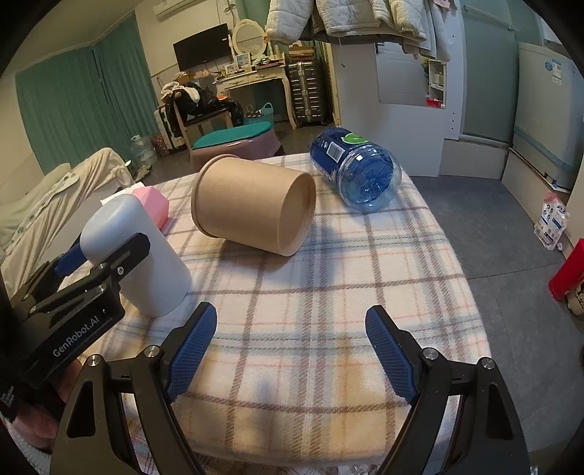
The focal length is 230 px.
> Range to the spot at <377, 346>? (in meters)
about 0.093 m
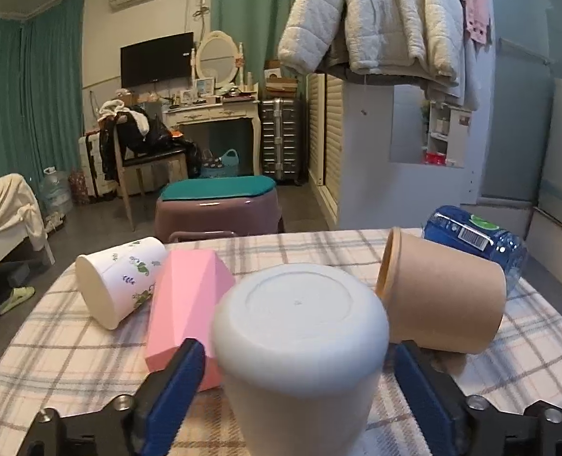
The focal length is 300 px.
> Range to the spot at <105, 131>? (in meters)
about 1.489 m
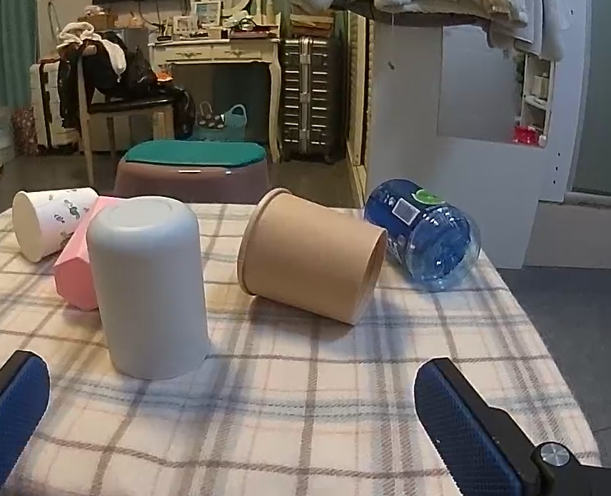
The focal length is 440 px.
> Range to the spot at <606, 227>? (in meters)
about 1.402 m
